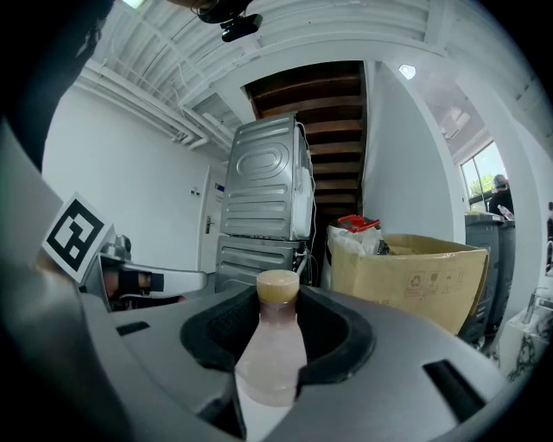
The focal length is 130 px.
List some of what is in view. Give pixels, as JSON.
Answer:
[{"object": "bottle", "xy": [271, 350]}]

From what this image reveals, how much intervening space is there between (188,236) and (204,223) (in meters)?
0.387

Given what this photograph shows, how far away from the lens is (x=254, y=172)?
2.456 ft

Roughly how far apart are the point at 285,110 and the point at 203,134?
1223 millimetres

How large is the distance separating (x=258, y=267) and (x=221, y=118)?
7.219 feet

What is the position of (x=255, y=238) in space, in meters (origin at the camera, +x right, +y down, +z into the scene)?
(-0.122, 0.092, 0.704)

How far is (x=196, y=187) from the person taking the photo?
203.9 cm

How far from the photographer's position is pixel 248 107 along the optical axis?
1245 mm

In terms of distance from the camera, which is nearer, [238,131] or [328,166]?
[238,131]

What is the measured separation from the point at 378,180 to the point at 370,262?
151.7 centimetres

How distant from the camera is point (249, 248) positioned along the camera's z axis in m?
0.706

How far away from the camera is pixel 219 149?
2.406 m

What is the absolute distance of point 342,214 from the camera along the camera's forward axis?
2167 millimetres

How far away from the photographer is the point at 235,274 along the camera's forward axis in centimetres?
72.3

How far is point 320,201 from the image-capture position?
208.2cm

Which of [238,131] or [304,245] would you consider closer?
[304,245]

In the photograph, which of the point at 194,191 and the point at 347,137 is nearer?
the point at 347,137

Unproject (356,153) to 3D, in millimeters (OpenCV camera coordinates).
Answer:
(959, -838, 1346)
